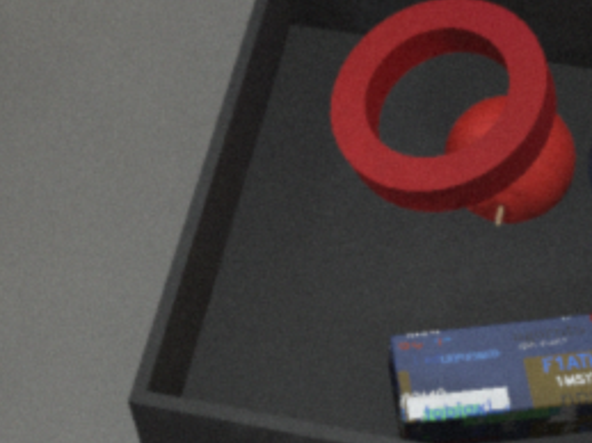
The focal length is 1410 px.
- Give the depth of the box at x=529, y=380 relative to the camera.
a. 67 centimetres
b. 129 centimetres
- a
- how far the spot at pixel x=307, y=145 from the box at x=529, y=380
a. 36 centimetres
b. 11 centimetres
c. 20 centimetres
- c
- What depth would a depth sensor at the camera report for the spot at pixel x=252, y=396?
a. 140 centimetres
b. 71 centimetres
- b
